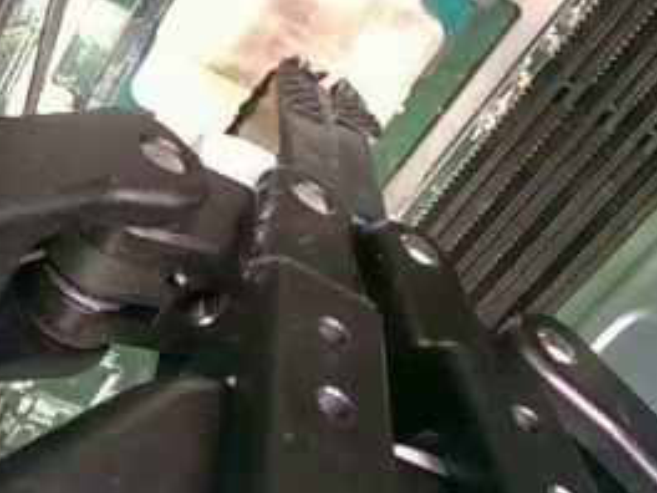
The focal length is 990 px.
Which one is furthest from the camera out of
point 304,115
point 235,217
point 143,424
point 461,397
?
point 304,115

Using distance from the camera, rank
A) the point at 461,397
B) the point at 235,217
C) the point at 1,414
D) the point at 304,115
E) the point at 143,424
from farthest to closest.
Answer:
the point at 1,414
the point at 304,115
the point at 235,217
the point at 461,397
the point at 143,424

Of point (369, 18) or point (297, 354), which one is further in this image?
point (369, 18)

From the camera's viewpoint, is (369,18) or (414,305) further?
(369,18)

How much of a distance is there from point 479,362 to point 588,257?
110 millimetres

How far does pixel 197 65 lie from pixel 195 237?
63 mm

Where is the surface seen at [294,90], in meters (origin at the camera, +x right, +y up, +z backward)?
(-0.005, 0.025, -0.157)

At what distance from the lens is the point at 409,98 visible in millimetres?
180

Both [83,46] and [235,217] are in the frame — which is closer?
[235,217]

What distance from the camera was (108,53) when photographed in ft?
0.543

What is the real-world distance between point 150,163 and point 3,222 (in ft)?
0.079

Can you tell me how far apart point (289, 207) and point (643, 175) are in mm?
102

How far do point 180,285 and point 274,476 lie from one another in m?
0.043

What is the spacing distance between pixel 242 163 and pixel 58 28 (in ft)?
0.162

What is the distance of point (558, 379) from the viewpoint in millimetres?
116

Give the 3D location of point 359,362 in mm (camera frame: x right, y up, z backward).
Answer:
(3, -10, -92)

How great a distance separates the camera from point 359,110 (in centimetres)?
16.0

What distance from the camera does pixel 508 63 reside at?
0.586ft

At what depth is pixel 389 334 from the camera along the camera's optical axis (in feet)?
0.367

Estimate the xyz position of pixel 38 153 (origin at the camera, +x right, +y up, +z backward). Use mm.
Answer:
(-30, 10, -99)

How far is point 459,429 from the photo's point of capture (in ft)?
0.315

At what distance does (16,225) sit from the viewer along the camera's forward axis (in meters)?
0.091

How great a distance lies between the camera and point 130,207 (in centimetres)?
10.2
